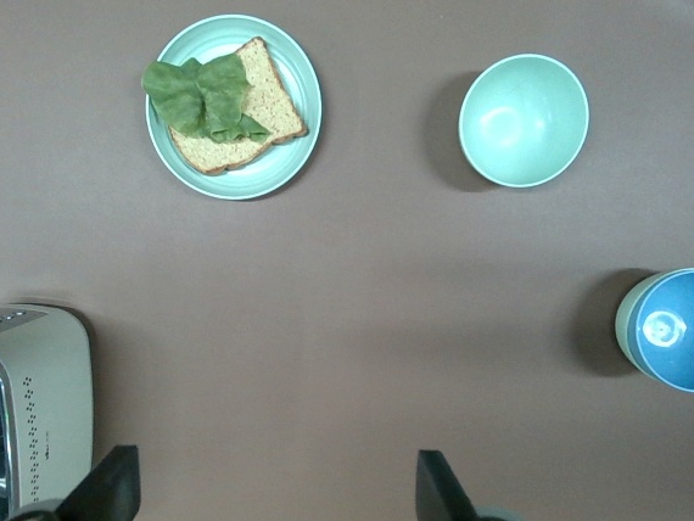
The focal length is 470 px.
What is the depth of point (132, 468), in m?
0.145
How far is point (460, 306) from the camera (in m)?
0.584
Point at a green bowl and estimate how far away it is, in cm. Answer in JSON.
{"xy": [525, 110], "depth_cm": 53.2}
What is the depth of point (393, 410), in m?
0.610
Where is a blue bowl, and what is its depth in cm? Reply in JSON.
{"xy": [654, 319], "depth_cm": 56.4}
